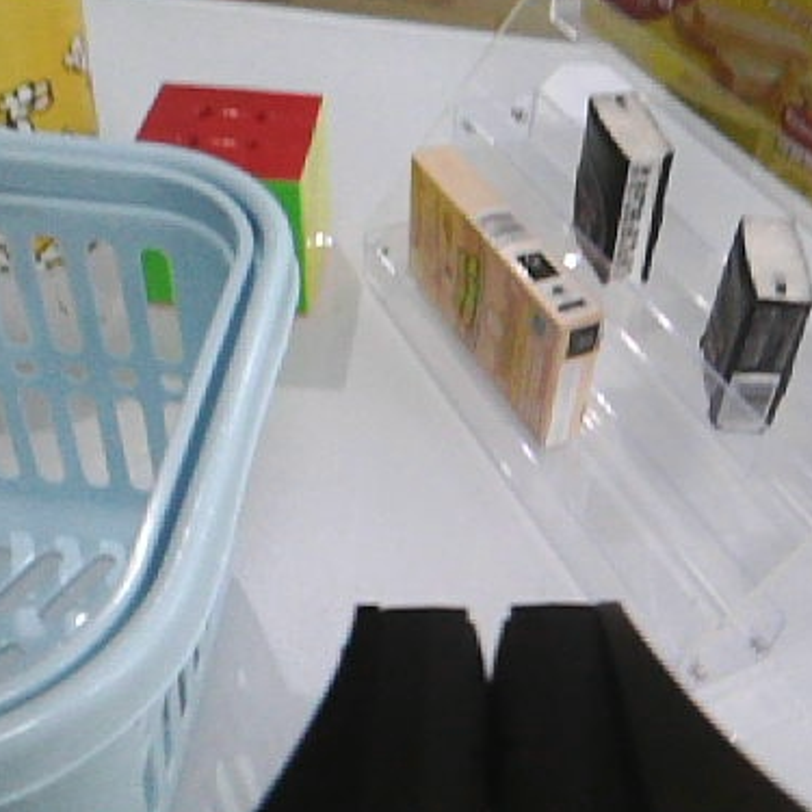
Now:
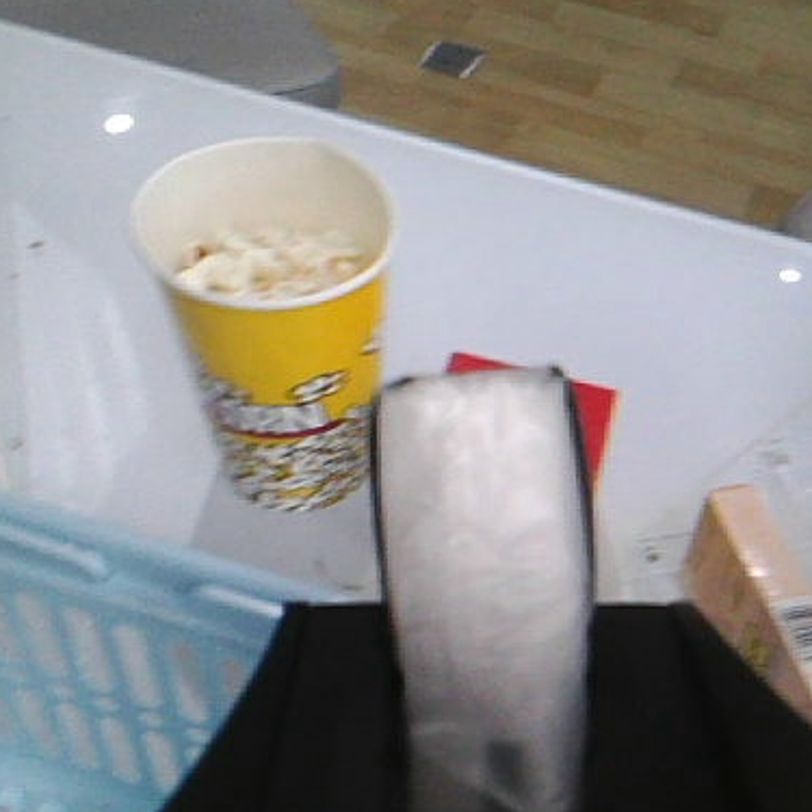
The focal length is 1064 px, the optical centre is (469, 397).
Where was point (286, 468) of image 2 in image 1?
hidden
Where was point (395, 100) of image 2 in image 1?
hidden
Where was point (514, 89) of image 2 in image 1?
hidden
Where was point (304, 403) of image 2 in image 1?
[13, 121]
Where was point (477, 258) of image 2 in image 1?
[197, 71]
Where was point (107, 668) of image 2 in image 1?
out of view
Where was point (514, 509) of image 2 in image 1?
out of view
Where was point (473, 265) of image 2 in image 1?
[194, 76]
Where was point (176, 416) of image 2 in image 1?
out of view
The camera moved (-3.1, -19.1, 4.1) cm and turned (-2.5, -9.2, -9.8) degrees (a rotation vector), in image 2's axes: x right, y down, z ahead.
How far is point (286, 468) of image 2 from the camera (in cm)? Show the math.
Same point in image 1: hidden, so can't triangulate
Estimated depth ≈ 54.5 cm
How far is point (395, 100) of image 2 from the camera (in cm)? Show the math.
Same point in image 1: hidden, so can't triangulate
Estimated depth ≈ 227.9 cm
